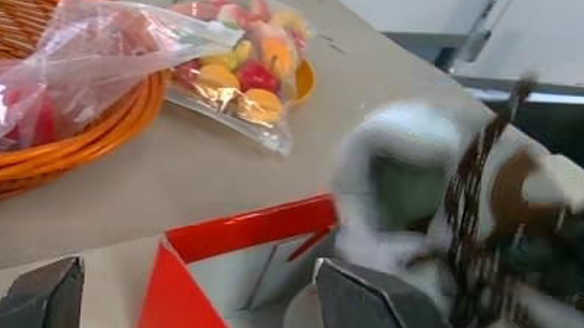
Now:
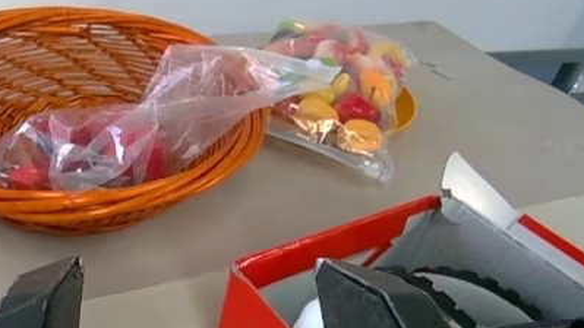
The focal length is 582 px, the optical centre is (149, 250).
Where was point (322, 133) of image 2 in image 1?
[223, 102]
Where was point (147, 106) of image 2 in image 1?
[33, 61]
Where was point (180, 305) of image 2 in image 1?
hidden
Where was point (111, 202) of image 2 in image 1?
out of view
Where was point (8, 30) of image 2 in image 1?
out of view
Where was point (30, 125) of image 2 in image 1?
out of view
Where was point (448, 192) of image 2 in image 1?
moved
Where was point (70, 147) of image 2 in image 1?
out of view
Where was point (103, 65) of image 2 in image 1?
out of view
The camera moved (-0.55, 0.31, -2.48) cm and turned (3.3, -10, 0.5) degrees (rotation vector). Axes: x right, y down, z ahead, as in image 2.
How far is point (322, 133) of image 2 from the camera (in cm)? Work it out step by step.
In image 1: (223, 102)
Lens distortion: small
Without the rotation = (223, 102) rotated by (-3.3, 10, -0.5) degrees = (327, 131)
Disparity in x = 327 - 322 = 5 px, too small to triangulate
Depth by eye ≈ 42.7 cm
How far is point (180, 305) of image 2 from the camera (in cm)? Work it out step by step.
In image 1: hidden, so can't triangulate
Depth by eye ≈ 33.0 cm
